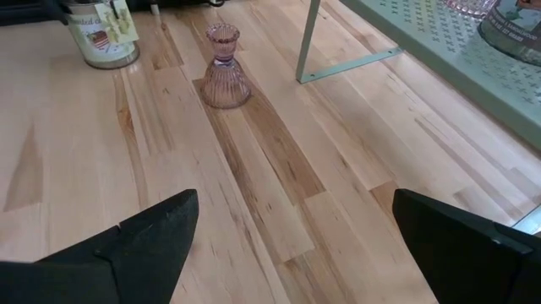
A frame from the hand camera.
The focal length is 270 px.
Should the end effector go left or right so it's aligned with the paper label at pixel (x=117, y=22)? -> left
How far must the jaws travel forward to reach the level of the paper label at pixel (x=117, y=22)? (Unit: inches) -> 11.6 inches
